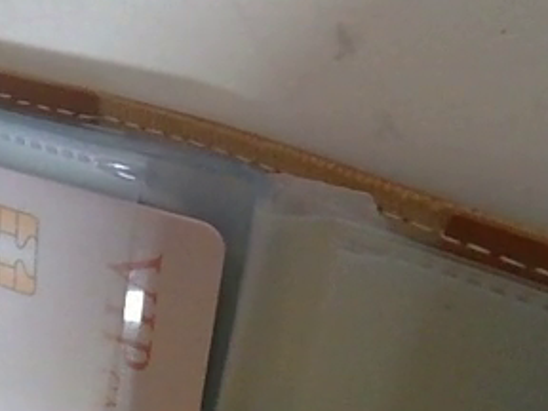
- Please tell me the depth of pixel (134, 381) as seen from the camera. In meters, please. A rough figure will do. Tell me briefly.
- Estimated at 0.09m.
- Estimate the distance that separates pixel (145, 73) and pixel (134, 381). In meters, please. A rough figure will do. Tell me briefly.
- Approximately 0.04m.
- What is the distance between the camera and pixel (42, 307)? In meters, please. A rough figure will do. Tell me briefly.
- Its depth is about 0.09m.
- Work out how far pixel (510, 406) is from the camera's viewpoint. In meters, please. A rough figure will do. Tell me briefly.
- Around 0.08m.
